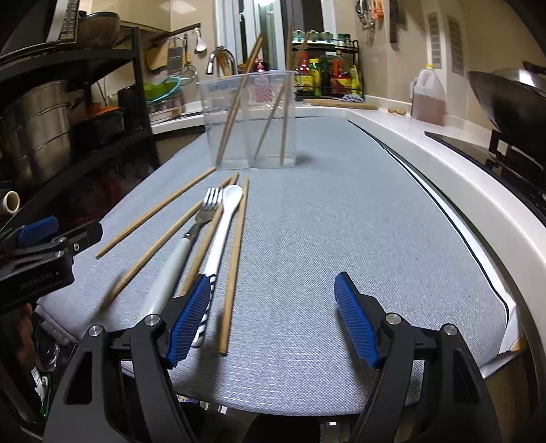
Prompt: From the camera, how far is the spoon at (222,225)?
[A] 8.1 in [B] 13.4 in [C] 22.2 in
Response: A

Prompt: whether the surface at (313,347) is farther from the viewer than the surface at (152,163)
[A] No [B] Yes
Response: A

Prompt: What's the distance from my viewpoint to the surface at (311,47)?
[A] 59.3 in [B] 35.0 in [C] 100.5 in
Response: B

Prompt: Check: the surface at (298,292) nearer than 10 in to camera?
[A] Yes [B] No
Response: A

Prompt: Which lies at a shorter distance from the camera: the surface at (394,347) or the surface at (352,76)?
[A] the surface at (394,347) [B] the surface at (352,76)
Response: A

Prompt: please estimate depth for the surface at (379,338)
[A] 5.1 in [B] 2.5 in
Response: B

